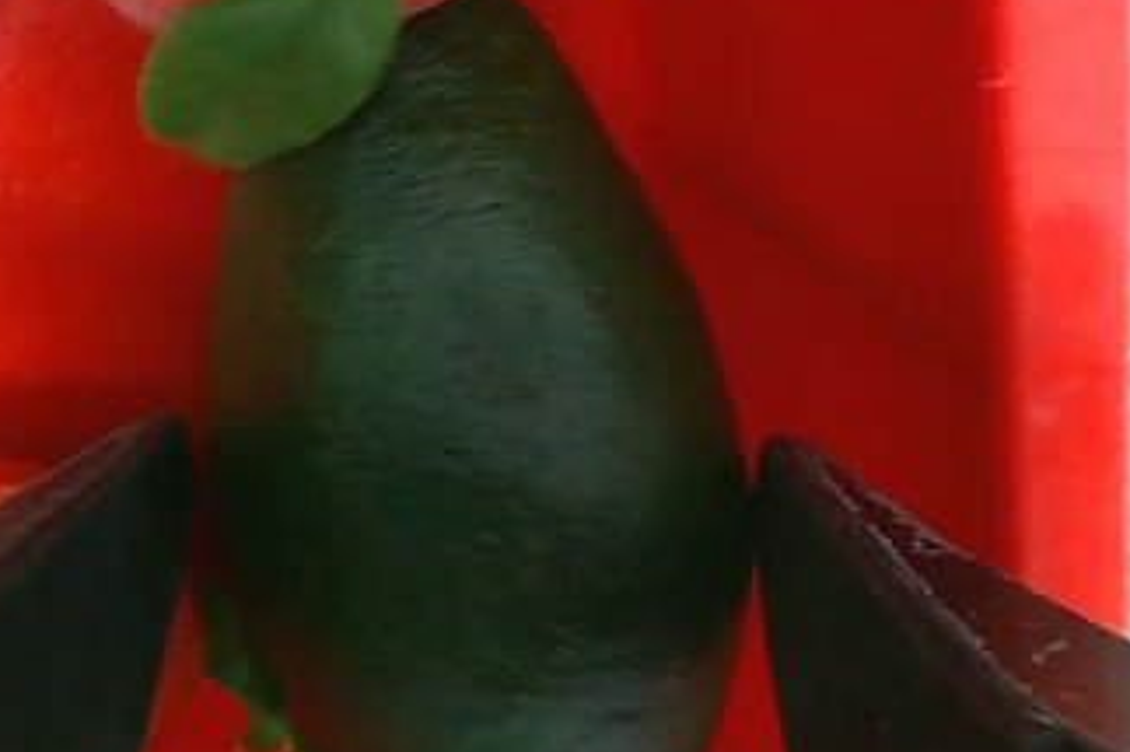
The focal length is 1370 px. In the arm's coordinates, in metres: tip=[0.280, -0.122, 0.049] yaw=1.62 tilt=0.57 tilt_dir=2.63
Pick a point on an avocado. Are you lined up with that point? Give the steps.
Avocado: pixel (477, 470)
Spot straight below the gripper: (469, 458)
Offset right in the image ≈ -0.006 m
Offset up in the image ≈ 0.013 m
Image right, in the arm's axes = (cos(yaw), sin(yaw)) = (cos(1.62), sin(1.62)) = (-0.049, 0.999)
Image up, in the arm's axes = (-sin(yaw), cos(yaw)) = (-0.999, -0.049)
Move = offset right * image right + offset up * image up = -0.006 * (-0.049, 0.999) + 0.013 * (-0.999, -0.049) = (-0.013, -0.007) m
New position = tip + move = (0.280, -0.122) + (-0.013, -0.007) = (0.267, -0.129) m
Length of the move = sqrt((-0.013)^2 + (-0.007)^2) = 0.015 m
Lined up (within 0.02 m)? 0.015 < 0.02, so yes
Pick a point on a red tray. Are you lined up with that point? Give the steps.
Red tray: pixel (851, 8)
Spot straight below the gripper: (469, 458)
Offset right in the image ≈ 0.028 m
Offset up in the image ≈ 0.052 m
Image right, in the arm's axes = (cos(yaw), sin(yaw)) = (cos(1.62), sin(1.62)) = (-0.049, 0.999)
Image up, in the arm's axes = (-sin(yaw), cos(yaw)) = (-0.999, -0.049)
Move = offset right * image right + offset up * image up = 0.028 * (-0.049, 0.999) + 0.052 * (-0.999, -0.049) = (-0.053, 0.025) m
New position = tip + move = (0.280, -0.122) + (-0.053, 0.025) = (0.227, -0.097) m
Length of the move = sqrt((-0.053)^2 + 0.025^2) = 0.059 m
Lined up (within 0.02 m)? 0.059 >= 0.02, so no
